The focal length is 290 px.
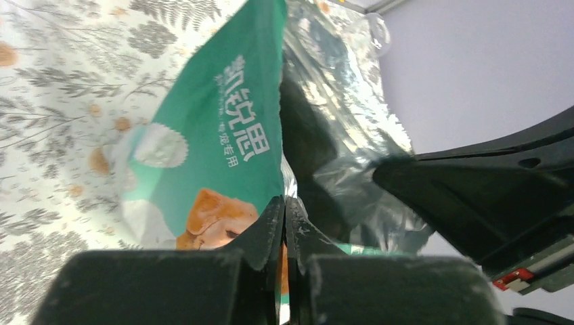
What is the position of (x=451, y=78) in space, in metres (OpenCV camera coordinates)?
(0.427, -0.228, 0.758)

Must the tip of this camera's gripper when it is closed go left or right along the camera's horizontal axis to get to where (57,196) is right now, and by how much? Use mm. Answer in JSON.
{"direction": "left", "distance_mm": 281}

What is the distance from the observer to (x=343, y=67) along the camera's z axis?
0.16m

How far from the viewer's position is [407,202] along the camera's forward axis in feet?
0.59

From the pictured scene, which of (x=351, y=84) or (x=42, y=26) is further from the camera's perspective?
(x=42, y=26)

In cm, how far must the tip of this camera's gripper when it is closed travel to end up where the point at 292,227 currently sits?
5.0

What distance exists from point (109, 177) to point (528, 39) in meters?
0.86

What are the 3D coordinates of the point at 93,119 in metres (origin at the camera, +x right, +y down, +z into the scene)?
(-0.261, -0.062, 0.386)

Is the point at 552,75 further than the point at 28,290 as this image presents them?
Yes

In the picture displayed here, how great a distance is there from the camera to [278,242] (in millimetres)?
89

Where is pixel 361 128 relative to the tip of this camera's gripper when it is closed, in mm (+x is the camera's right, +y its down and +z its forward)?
(43, -40, 15)

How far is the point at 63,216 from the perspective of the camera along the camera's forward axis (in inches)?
13.96

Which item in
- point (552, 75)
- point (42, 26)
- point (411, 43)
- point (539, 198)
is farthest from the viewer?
point (411, 43)

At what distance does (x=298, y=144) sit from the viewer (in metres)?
0.16

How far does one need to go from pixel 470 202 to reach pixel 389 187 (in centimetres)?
4.5

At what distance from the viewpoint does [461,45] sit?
2.394 feet

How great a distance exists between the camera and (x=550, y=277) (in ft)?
0.47

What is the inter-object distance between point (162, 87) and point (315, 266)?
1.575 ft

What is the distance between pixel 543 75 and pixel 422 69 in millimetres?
268

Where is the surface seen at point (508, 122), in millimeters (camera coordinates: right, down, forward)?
(517, -100, 678)

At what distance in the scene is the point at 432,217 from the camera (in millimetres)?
178

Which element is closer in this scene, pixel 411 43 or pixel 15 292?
pixel 15 292

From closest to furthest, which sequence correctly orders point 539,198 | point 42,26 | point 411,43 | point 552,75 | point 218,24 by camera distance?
1. point 539,198
2. point 42,26
3. point 218,24
4. point 552,75
5. point 411,43

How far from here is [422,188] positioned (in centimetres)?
17.5

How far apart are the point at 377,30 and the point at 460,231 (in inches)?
15.34

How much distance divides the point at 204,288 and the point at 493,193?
16.8 centimetres

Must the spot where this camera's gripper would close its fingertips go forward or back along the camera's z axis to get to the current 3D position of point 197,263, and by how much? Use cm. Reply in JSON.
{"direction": "back", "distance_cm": 11.6}
